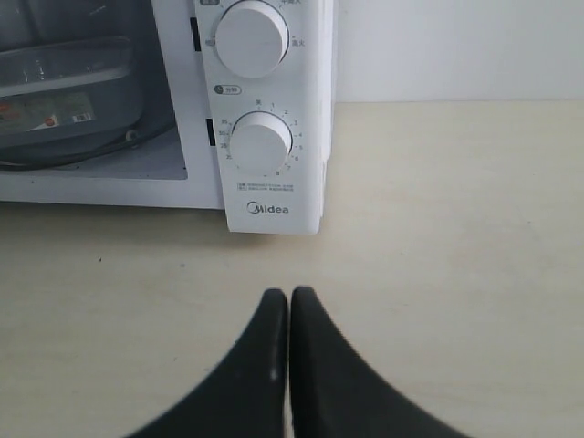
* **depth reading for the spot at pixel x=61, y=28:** 0.52 metres.
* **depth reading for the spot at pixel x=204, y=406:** 0.07 metres.
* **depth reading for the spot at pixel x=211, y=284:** 0.37 metres.
